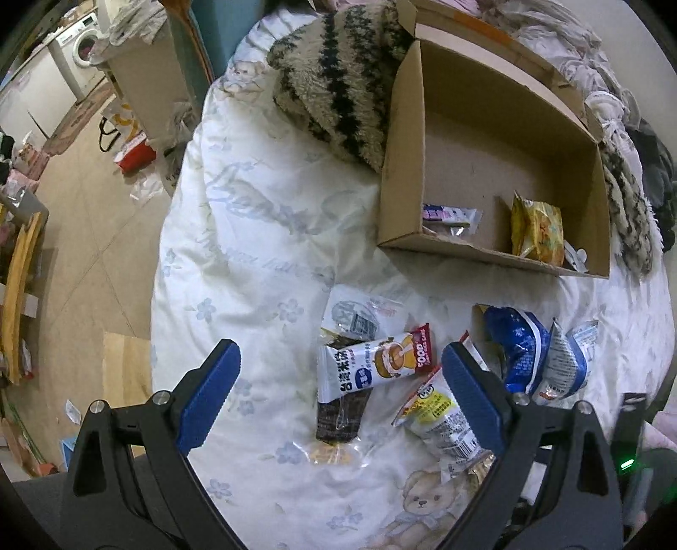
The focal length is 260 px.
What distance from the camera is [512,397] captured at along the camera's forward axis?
0.064 m

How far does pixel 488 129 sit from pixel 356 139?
0.603ft

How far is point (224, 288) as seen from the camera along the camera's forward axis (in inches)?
8.32

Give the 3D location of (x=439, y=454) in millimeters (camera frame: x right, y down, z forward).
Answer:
(84, 154, 168)

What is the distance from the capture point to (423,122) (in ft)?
0.490

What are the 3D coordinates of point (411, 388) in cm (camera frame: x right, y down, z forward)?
(6.2, 10.2, 20.6)

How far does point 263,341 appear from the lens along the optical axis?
0.665ft

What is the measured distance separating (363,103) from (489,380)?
25.8 centimetres

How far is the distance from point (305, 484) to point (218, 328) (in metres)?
0.155

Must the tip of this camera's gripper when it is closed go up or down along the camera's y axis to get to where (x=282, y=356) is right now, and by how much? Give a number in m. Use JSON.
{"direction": "down", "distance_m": 0.035}

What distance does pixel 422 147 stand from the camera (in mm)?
149

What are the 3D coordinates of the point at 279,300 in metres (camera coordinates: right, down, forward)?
(-0.051, 0.024, 0.212)

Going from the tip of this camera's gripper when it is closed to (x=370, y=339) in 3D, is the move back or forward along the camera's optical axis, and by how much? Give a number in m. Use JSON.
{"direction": "forward", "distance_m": 0.081}

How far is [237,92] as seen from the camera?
1.005 ft

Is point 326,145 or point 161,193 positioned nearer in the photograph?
point 326,145

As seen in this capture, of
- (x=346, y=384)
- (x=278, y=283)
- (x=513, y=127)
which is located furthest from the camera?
(x=513, y=127)

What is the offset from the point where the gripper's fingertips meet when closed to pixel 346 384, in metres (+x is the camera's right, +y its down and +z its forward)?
(0.004, 0.047, 0.045)

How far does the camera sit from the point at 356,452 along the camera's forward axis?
0.591ft

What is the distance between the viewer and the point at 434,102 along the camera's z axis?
239 millimetres

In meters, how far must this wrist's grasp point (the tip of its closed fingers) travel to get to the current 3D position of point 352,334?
0.082

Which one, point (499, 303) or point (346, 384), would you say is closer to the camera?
point (346, 384)

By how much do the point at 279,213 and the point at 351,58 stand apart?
7.49 inches

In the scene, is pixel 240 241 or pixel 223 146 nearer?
pixel 240 241

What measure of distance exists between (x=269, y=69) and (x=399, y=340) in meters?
0.437

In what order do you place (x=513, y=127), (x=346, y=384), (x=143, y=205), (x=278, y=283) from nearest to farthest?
(x=346, y=384) < (x=278, y=283) < (x=513, y=127) < (x=143, y=205)

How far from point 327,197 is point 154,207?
31.80 inches

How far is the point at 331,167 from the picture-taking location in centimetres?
26.9
